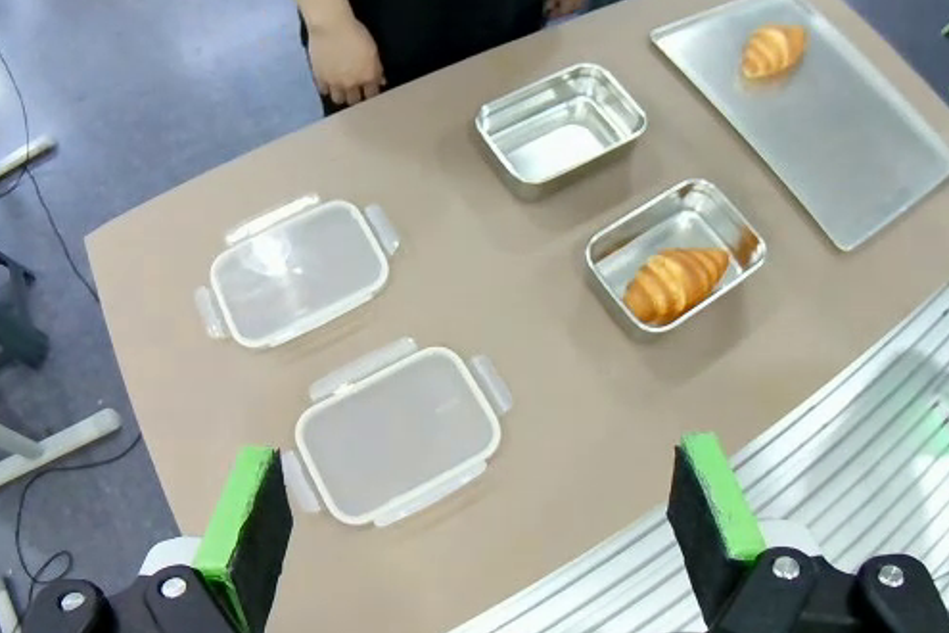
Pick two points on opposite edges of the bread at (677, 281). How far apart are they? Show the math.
Real size ≈ 7.0 cm
Edges: (652, 256), (698, 302)
Apparent size = √((698 - 652)² + (302 - 256)²) = 65 px
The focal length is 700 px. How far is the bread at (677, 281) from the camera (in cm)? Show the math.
Distance = focal length · real size / apparent size = 700 · 7.0 / 65 = 75.4 cm
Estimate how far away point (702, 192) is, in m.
0.761
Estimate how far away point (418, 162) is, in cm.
82.8
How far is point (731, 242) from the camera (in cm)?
75.9
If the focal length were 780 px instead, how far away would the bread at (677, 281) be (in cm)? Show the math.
Distance = focal length · real size / apparent size = 780 · 7.0 / 65 = 84.0 cm
